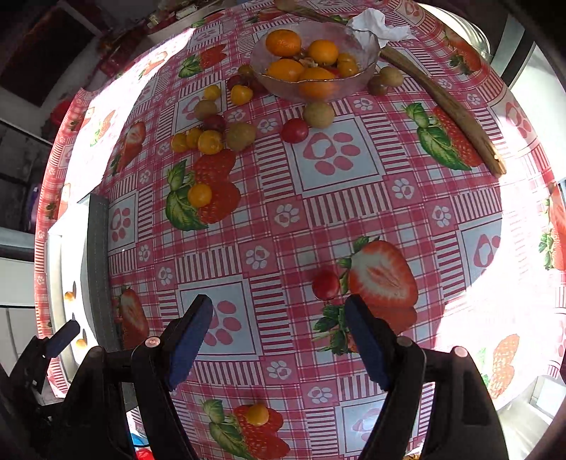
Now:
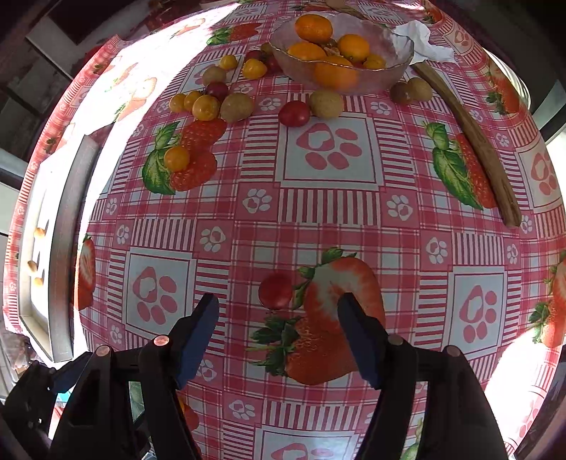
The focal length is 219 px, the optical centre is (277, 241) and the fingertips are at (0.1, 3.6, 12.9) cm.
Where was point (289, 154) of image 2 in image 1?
[301, 168]
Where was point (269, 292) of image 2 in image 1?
[321, 287]
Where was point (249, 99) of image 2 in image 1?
[249, 125]
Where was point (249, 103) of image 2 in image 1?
[252, 130]
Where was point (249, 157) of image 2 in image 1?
[267, 179]
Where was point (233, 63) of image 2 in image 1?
[216, 92]
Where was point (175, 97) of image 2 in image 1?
[174, 137]
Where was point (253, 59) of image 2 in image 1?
[237, 86]
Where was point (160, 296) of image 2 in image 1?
[221, 320]
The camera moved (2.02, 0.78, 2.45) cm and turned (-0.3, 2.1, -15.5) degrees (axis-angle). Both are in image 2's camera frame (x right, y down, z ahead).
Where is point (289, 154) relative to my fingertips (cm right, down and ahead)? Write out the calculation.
Same point in image 1: (301, 168)
Lens distortion: small
With the camera's turn undone = (301, 168) rotated by (0.3, -2.1, 15.5) degrees = (312, 175)
Disparity in x = 312 − 289 = 23 px
Pixels from centre = 312 − 277 = 35 px
Depth = (focal length × move right − pixels from centre × move ahead) / disparity = (219 × 2.02 − 35 × 2.45) / 23 = (442.38 − 85.75) / 23 = 356.63 / 23 = 15.5 cm
Right of the camera ≈ 0.9 cm
Down from the camera ≈ -6.5 cm
Offset = (right, down, depth) − fingertips = (0.9, -6.5, 15.5) − (0.1, 3.6, 12.9) = (0.8, -10.1, 2.6) cm
Would the fingertips close on that exact spot? no
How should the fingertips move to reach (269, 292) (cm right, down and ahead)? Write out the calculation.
Same point in image 1: (321, 287)
Lens distortion: small
With the camera's turn undone = (321, 287) rotated by (0.3, -2.1, 15.5) degrees = (299, 295)
Disparity in x = 299 − 269 = 30 px
Pixels from centre = 299 − 277 = 22 px
Depth = (focal length × move right − pixels from centre × move ahead) / disparity = (219 × 2.02 − 22 × 2.45) / 30 = (442.38 − 53.9) / 30 = 388.48 / 30 = 12.9 cm
Right of the camera = (x − centre x) × depth / focal length = (269 − 277) × 12.9 / 219 = -0.5 cm
Down from the camera = (y − centre y) × depth / focal length = (292 − 241) × 12.9 / 219 = 3.0 cm
Offset = (right, down, depth) − fingertips = (-0.5, 3.0, 12.9) − (0.1, 3.6, 12.9) = (-0.6, -0.6, 0.0) cm
Would the fingertips close on that exact spot? yes
